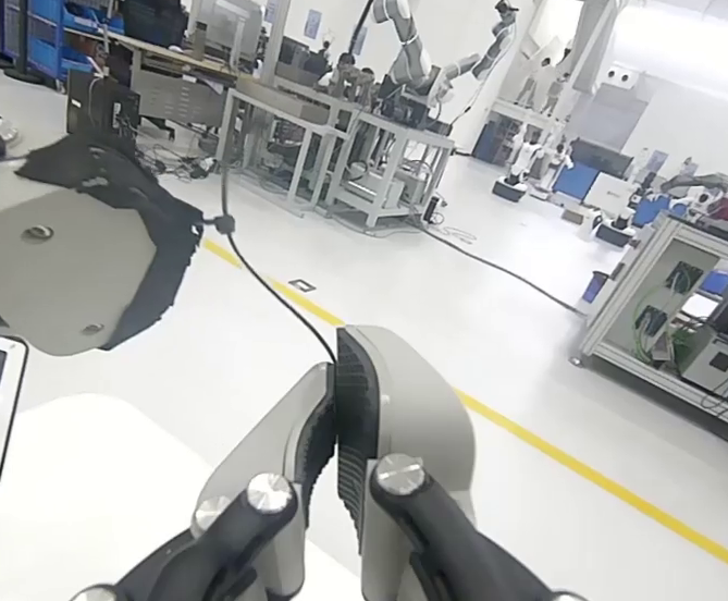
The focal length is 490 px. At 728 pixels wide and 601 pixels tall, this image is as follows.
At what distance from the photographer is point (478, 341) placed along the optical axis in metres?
2.818

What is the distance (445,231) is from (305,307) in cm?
271.6

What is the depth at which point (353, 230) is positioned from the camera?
3876mm

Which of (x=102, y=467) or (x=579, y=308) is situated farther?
(x=579, y=308)

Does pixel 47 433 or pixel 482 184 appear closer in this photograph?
pixel 47 433

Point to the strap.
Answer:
(282, 299)

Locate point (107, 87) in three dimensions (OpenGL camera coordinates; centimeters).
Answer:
(-175.0, 140.5, -335.3)

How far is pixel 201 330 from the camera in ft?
6.281

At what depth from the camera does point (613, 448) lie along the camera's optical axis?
2.219m

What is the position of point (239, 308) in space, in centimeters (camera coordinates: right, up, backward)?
(-57.1, -5.5, -218.3)

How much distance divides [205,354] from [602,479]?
1.647m

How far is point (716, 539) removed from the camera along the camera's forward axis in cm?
182.9

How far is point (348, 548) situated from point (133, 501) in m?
1.001

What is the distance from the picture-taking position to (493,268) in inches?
171.15

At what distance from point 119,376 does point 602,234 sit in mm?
5943

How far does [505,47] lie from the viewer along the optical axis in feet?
14.486

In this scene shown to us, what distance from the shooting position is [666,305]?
2.849 meters

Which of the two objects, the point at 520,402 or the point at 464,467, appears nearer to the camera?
the point at 464,467

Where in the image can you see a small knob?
(224, 225)
